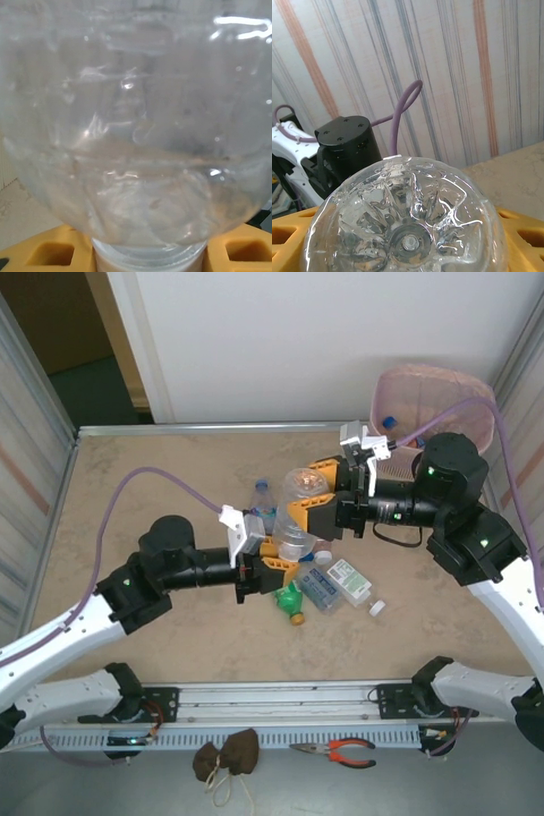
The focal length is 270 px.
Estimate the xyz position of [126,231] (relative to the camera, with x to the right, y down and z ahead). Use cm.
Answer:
(-0.2, 2.2, 6.5)

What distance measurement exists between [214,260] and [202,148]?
2.6 cm

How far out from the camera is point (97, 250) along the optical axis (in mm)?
67

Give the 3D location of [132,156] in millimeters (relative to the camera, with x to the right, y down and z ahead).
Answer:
(-1, 5, 66)

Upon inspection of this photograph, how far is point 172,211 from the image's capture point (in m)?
0.065

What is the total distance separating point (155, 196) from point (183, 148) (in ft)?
0.043

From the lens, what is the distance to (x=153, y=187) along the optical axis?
0.065m

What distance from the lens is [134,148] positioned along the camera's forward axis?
66 mm

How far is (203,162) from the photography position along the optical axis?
66mm

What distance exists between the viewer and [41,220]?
488 mm

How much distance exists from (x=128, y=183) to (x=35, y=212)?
0.488 m

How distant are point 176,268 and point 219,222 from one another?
1.7 cm

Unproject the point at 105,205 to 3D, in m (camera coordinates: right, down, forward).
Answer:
(-0.007, 0.017, 0.067)

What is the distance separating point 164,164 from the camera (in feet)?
0.214

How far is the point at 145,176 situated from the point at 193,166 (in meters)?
0.012

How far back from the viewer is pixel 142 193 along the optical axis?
65 mm

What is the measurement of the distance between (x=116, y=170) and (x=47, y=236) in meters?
0.027

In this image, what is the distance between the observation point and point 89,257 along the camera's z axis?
6.5 cm
